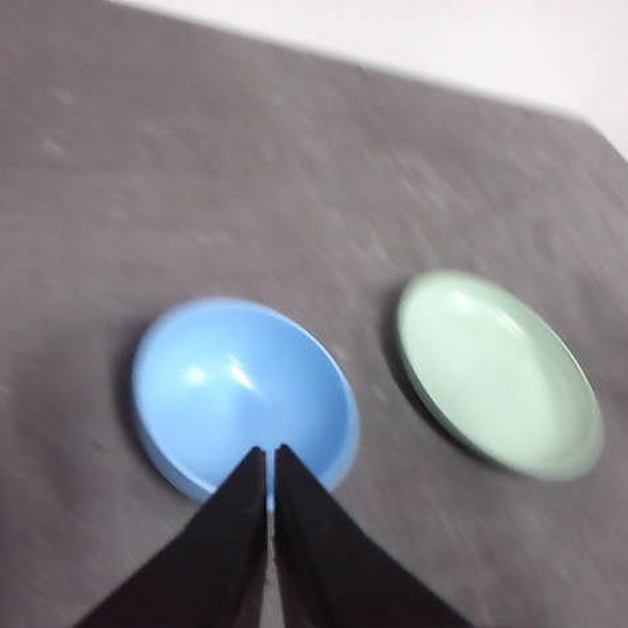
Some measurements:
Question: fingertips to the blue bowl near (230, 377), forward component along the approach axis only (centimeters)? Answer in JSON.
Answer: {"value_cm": 25.4}

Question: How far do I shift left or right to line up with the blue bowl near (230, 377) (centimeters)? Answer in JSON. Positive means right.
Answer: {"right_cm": -2.8}

